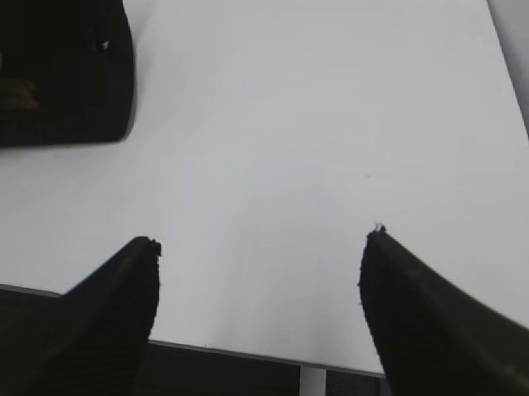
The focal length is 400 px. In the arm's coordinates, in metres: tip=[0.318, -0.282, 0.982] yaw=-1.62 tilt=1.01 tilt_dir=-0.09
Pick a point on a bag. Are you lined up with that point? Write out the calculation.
Bag: at (62, 69)
Going straight down, the gripper lands at: (240, 375)
Error right in the image: about -0.147 m
Error up in the image: about 0.213 m
Image right, in the arm's axes = (cos(yaw), sin(yaw)) = (cos(-1.62), sin(-1.62)) = (-0.049, -0.999)
Image up, in the arm's axes = (-sin(yaw), cos(yaw)) = (0.999, -0.049)
Move = error right * image right + error up * image up = -0.147 * (-0.049, -0.999) + 0.213 * (0.999, -0.049) = (0.220, 0.136) m
Goal = tip + move = (0.318, -0.282) + (0.220, 0.136) = (0.538, -0.146) m
Distance to move = sqrt(0.220^2 + 0.136^2) = 0.259 m
Lined up (within 0.02 m)? 0.259 >= 0.02, so no
